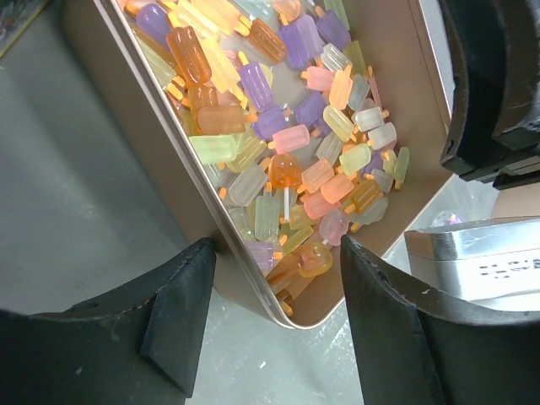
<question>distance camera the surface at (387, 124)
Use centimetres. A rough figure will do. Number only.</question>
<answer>26</answer>
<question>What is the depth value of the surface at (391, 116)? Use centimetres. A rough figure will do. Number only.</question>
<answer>26</answer>
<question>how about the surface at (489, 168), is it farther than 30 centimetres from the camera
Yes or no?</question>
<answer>no</answer>
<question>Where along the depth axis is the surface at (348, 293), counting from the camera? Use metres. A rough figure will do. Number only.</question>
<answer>0.13</answer>
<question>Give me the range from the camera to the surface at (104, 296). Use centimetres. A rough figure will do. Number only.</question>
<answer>8</answer>
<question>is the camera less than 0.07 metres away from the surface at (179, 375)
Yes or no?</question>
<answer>no</answer>
